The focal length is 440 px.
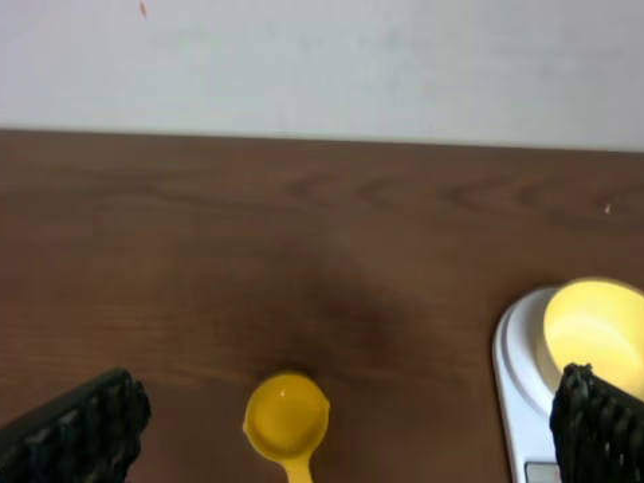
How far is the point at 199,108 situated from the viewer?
58.2 centimetres

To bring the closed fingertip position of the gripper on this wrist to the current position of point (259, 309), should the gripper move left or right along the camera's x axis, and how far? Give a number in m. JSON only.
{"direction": "left", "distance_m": 0.068}

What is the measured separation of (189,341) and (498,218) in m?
0.374

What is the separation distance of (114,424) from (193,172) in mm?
514

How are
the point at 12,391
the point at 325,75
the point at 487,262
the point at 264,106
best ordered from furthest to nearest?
1. the point at 264,106
2. the point at 325,75
3. the point at 487,262
4. the point at 12,391

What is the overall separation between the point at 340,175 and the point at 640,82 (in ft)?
1.336

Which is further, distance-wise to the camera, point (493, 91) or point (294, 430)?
point (493, 91)

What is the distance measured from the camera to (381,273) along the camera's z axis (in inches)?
18.46

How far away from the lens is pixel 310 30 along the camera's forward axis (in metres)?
0.499

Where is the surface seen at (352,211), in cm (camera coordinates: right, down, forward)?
(3.7, -3.6, 52.6)

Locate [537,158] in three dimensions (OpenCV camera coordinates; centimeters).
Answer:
(30.1, -11.6, 58.8)

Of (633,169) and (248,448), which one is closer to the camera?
(248,448)

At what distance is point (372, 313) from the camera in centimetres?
43.8

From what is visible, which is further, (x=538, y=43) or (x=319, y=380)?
(x=538, y=43)

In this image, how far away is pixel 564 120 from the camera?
0.577 m

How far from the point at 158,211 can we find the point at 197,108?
0.153 m

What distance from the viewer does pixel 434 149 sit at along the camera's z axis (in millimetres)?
599

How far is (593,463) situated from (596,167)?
616 millimetres

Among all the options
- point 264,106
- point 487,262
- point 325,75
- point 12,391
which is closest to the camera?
point 12,391

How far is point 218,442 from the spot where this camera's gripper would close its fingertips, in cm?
31.2

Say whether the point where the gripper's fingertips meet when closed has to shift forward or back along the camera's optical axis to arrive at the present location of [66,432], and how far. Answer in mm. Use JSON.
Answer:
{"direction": "back", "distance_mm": 23}

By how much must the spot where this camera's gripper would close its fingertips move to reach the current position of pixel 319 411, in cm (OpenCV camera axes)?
(-0.7, 10.6, 26.3)

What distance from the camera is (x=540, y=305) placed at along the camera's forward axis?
39.8 centimetres

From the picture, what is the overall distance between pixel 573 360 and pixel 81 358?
17.38 inches

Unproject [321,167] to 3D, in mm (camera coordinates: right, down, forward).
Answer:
(0, -98, 577)

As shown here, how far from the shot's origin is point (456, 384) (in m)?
0.389

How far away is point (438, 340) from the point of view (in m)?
0.417
